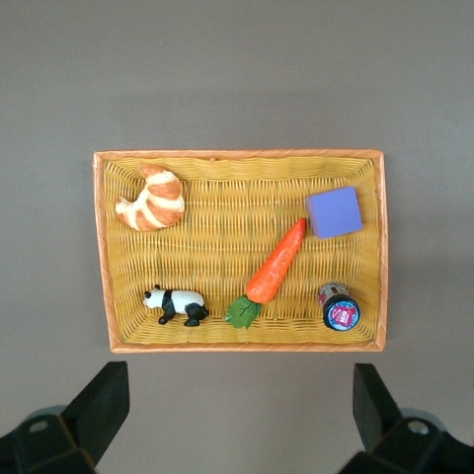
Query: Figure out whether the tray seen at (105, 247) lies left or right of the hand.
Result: Left
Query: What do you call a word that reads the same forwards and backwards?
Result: A palindrome
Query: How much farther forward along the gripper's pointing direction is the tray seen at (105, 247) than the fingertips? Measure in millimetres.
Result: 375 mm
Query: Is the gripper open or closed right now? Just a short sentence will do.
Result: The gripper is open, with its two fingers wide apart.
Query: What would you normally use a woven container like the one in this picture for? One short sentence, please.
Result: A basket like this is normally used for holding or carrying things.
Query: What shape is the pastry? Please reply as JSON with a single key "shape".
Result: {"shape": "crescent"}
